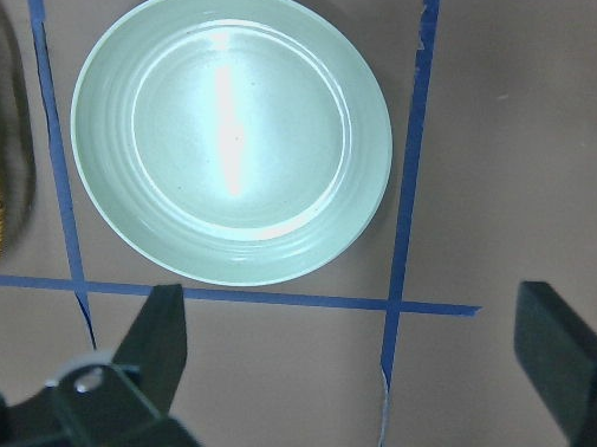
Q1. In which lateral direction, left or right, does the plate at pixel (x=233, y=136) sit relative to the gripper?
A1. left

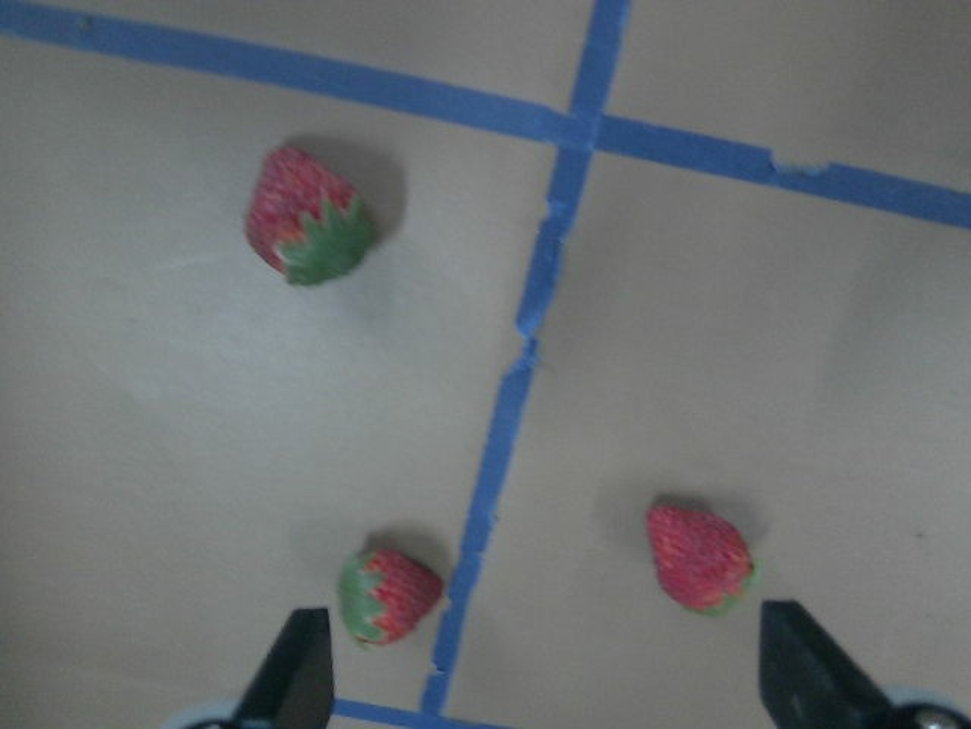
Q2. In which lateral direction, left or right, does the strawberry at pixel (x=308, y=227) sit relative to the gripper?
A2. left

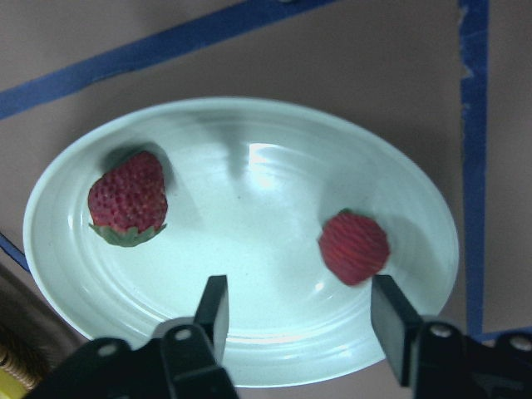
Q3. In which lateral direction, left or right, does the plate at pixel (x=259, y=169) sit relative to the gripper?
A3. left

